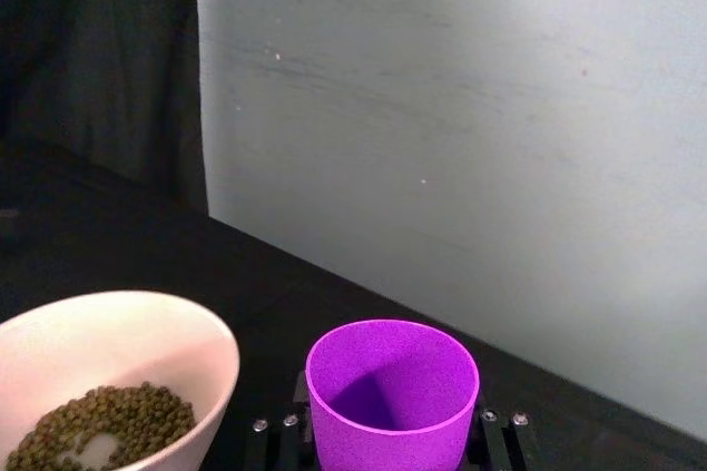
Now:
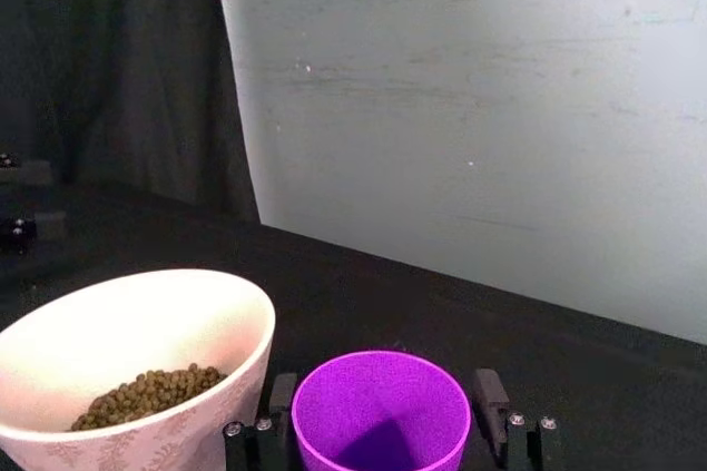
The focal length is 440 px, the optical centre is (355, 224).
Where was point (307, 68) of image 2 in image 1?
[277, 56]
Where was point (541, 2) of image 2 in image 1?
[511, 45]
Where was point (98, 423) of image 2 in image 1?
[47, 444]
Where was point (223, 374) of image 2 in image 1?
[177, 398]
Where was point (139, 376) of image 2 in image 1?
[89, 392]
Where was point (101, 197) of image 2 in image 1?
[39, 161]
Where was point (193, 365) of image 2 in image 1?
[145, 383]
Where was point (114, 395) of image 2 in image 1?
[62, 412]
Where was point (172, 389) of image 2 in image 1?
[123, 409]
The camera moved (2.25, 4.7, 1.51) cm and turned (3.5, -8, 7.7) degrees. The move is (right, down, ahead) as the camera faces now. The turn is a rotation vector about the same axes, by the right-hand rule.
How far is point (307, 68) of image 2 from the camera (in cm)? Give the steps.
Match in image 1: (277, 56)
Lens distortion: small
Corrected for the turn = (277, 56) rotated by (-3.5, 8, -7.7) degrees = (321, 96)
Disparity in y = 96 − 68 = 28 px
Pixels from centre = 96 − 224 = -128 px
Depth = (focal length × move down − pixels from centre × move ahead) / disparity = (440 × 4.7 − (-128) × 1.51) / 28 = (2068 − (-193.28)) / 28 = 2261.28 / 28 = 80.8 cm
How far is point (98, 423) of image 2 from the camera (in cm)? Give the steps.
Match in image 1: (47, 444)
Lens distortion: small
Corrected for the turn = (47, 444) rotated by (-3.5, 8, -7.7) degrees = (154, 494)
Disparity in y = 494 − 423 = 71 px
Pixels from centre = 494 − 224 = 270 px
Depth = (focal length × move down − pixels from centre × move ahead) / disparity = (440 × 4.7 − 270 × 1.51) / 71 = (2068 − 407.7) / 71 = 1660.3 / 71 = 23.4 cm
